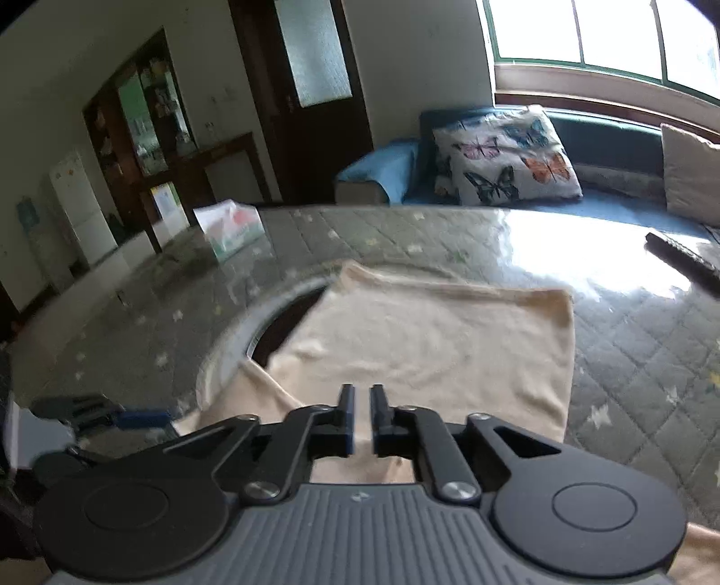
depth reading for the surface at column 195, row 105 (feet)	7.3
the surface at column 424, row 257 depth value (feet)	1.5
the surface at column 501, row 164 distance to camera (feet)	4.1
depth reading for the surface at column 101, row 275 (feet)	9.7
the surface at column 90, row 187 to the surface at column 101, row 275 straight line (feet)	4.0
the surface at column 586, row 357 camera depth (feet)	0.8
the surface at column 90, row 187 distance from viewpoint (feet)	9.7
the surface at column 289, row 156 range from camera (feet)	7.9
